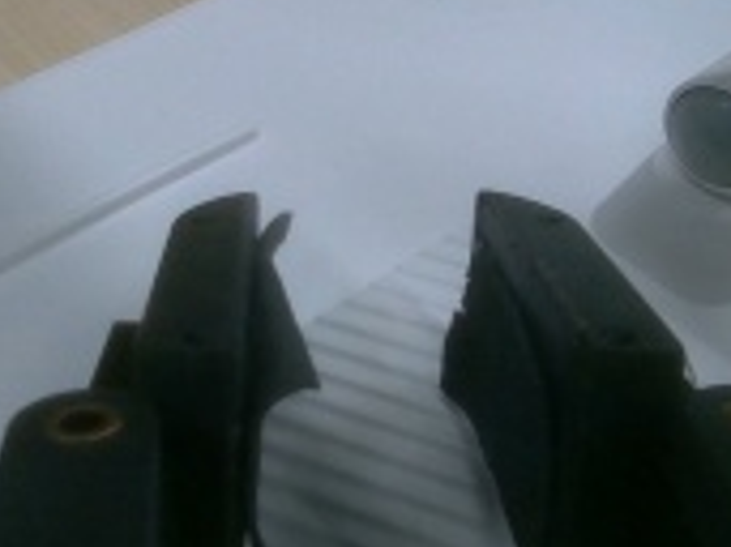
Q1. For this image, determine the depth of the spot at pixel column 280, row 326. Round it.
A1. Around 10 centimeters.

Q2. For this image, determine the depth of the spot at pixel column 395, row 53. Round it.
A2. Around 16 centimeters.

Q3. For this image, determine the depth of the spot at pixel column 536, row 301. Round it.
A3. Around 8 centimeters.

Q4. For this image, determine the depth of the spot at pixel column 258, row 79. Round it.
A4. Around 16 centimeters.

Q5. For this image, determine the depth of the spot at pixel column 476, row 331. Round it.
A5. Around 9 centimeters.

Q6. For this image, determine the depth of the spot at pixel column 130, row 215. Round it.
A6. Around 14 centimeters.

